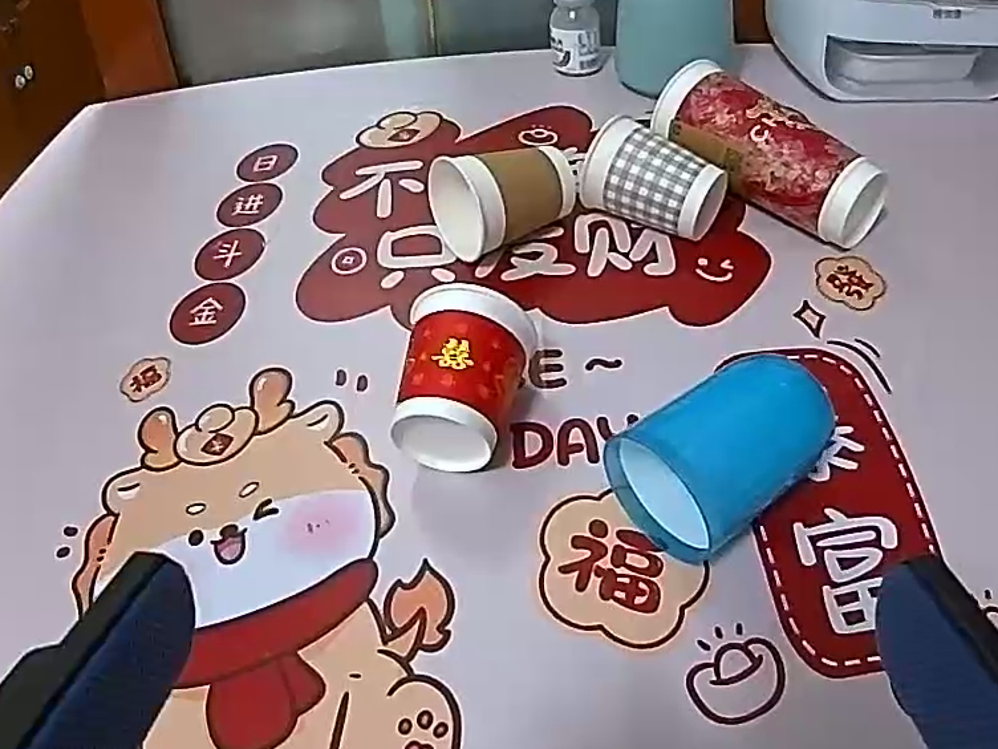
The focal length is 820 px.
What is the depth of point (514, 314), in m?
0.436
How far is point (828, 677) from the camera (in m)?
0.329
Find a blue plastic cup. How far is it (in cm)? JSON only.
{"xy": [719, 457], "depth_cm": 36.1}
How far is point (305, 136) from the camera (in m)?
0.729
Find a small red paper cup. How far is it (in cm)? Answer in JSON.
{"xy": [462, 396], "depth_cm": 40.1}
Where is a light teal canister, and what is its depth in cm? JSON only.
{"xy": [674, 15], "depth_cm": 68.2}
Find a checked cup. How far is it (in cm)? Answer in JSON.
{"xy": [652, 182], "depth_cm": 54.4}
